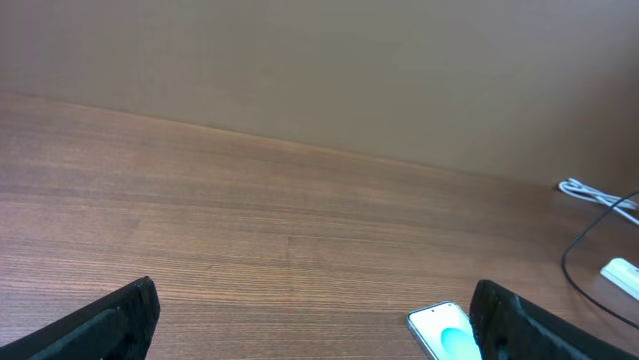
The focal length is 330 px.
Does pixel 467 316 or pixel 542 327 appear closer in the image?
pixel 542 327

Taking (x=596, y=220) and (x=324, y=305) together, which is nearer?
(x=324, y=305)

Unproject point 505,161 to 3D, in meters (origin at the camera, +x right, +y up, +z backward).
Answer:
(0.432, 0.045, -0.749)

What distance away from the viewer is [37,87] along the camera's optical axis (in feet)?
1.68

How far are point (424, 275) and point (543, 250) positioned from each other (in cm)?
27.4

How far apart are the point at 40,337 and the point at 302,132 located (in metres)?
0.58

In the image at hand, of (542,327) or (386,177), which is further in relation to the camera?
(386,177)

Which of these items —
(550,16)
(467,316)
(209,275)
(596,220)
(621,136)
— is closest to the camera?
(209,275)

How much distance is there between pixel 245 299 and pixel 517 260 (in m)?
0.41

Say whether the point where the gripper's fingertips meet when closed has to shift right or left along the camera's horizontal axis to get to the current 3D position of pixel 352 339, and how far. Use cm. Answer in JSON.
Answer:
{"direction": "right", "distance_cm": 3.1}

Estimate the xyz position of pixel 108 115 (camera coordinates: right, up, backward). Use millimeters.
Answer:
(-351, 108, -532)

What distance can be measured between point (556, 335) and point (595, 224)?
820 mm

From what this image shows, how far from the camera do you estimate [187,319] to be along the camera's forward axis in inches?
10.54

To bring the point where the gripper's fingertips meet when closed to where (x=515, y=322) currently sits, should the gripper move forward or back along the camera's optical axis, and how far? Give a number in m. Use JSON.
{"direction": "back", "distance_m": 0.020}

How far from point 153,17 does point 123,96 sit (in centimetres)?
14.2

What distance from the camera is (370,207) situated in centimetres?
50.2

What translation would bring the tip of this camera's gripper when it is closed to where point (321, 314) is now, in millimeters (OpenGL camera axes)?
(3, -93, -212)

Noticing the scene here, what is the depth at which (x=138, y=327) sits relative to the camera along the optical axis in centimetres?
8.4

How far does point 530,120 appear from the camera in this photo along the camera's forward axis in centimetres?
69.9

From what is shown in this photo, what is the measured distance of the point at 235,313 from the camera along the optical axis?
284 mm

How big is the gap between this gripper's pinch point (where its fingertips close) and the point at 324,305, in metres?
0.24

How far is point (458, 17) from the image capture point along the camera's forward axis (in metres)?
0.56

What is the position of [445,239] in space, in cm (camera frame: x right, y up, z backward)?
(18.7, -8.7, -47.9)

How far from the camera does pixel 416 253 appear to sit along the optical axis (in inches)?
16.94

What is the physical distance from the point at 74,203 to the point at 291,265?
24.3 centimetres

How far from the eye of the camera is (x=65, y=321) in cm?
6.6

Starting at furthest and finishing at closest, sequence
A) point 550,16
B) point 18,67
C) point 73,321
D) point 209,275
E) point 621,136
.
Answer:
point 621,136
point 550,16
point 18,67
point 209,275
point 73,321
